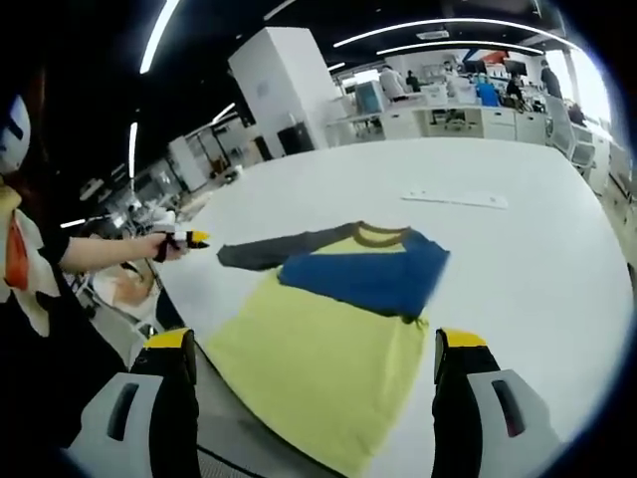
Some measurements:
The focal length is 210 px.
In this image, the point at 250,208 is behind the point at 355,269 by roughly 19.6 inches.
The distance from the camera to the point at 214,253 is 27.1 inches.
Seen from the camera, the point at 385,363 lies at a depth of 9.3 inches.
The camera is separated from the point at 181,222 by 50.3 inches.
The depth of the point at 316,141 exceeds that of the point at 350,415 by 100.9 inches.
